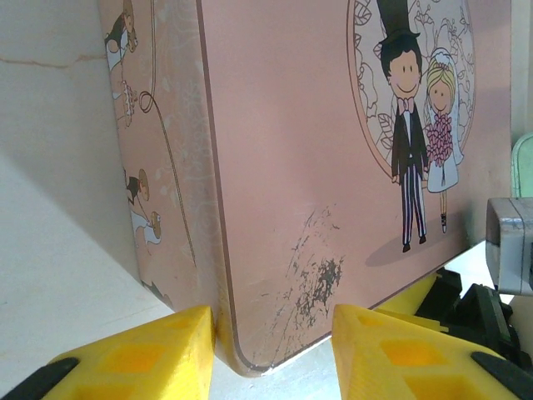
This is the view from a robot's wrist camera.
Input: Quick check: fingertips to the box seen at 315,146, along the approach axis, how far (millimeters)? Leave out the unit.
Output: 34
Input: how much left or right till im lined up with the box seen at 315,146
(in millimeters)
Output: right: 14
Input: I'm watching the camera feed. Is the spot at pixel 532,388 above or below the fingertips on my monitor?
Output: below
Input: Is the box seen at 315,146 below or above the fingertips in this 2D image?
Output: above
